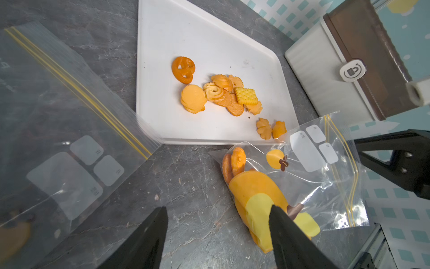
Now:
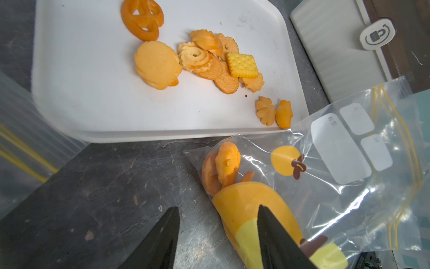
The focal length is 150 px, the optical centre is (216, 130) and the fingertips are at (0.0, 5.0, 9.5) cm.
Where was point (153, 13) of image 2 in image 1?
[189, 67]
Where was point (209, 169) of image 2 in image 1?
[227, 163]
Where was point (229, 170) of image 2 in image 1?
[240, 164]
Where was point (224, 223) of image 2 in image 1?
[237, 200]
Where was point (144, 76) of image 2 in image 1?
[185, 105]
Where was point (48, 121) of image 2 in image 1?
[141, 129]
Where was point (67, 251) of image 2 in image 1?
[146, 204]
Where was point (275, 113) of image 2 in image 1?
[271, 130]
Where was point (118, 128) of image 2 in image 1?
[171, 136]
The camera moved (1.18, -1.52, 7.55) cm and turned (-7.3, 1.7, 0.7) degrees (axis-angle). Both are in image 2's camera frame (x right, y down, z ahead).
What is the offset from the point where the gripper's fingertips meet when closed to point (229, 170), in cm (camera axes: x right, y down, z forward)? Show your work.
Same point in image 1: (240, 164)
Lens distortion: small
Without the rotation = (240, 164) rotated by (7.3, -1.7, -0.7) degrees = (235, 144)
Parallax in y = 144 - 170 = -26 px
Pixels from centre = 144 - 130 = 14 px
Depth = (focal length * move down - pixels from centre * move ahead) / parallax = (150 * (-1.52) - 14 * 7.55) / (-26) = (-228 - 105.7) / (-26) = -333.7 / (-26) = 12.8 cm
Right of the camera ≈ 1.1 cm
Down from the camera ≈ 3.1 cm
From the fingertips = (right, down, depth) - fingertips = (1.1, 3.1, 12.8) - (0.0, 5.0, 9.5) = (1.1, -1.9, 3.3) cm
Would closing now pinch that exact spot? no
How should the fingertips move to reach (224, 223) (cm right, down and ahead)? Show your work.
Same point in image 1: (237, 200)
Lens distortion: small
Without the rotation = (237, 200) rotated by (7.3, -1.7, -0.7) degrees = (232, 177)
Parallax in y = 177 - 223 = -46 px
Pixels from centre = 177 - 130 = 47 px
Depth = (focal length * move down - pixels from centre * move ahead) / parallax = (150 * (-1.52) - 47 * 7.55) / (-46) = (-228 - 354.85) / (-46) = -582.85 / (-46) = 12.7 cm
Right of the camera ≈ 0.7 cm
Down from the camera ≈ 7.3 cm
From the fingertips = (right, down, depth) - fingertips = (0.7, 7.3, 12.7) - (0.0, 5.0, 9.5) = (0.7, 2.3, 3.2) cm
Would closing now pinch that exact spot? no
